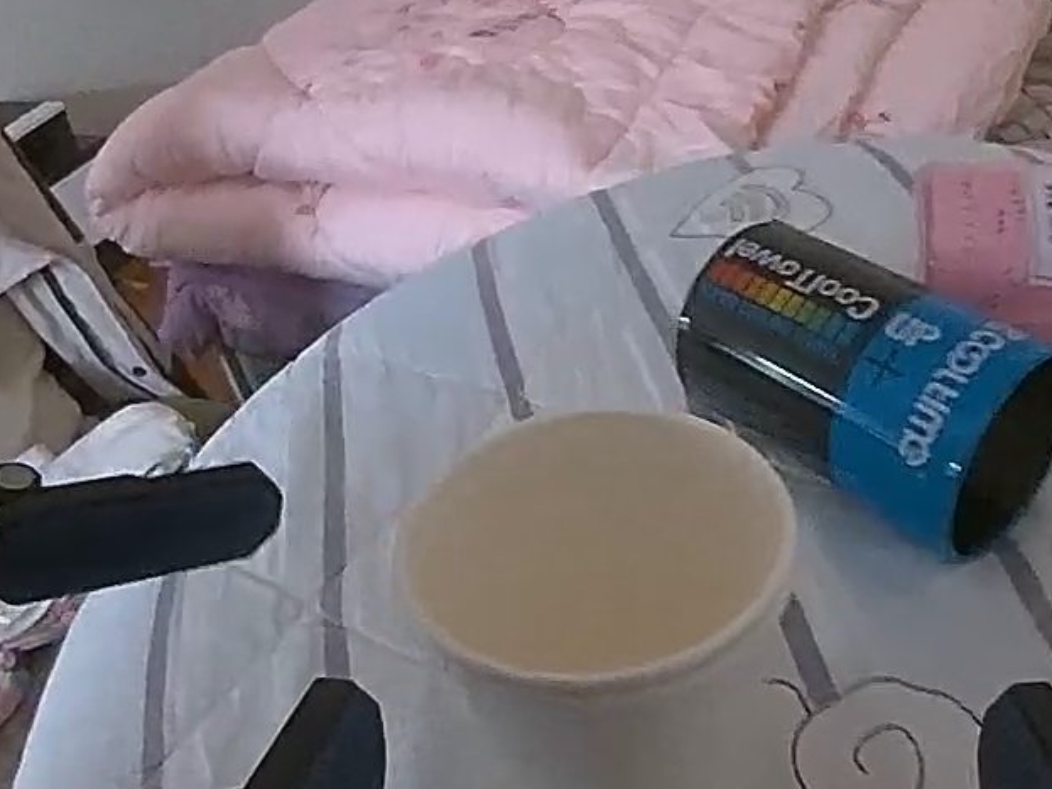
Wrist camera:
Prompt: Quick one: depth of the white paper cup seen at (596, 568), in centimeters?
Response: The depth is 18.6 cm.

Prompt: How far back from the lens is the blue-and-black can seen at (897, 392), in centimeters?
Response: It's about 26.7 cm away.

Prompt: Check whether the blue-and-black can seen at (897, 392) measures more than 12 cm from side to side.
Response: no

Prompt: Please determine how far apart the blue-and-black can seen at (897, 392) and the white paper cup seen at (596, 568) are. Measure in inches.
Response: Looks like 4.5 in.

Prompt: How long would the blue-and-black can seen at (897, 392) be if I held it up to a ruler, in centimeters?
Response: Estimated 11.8 cm.

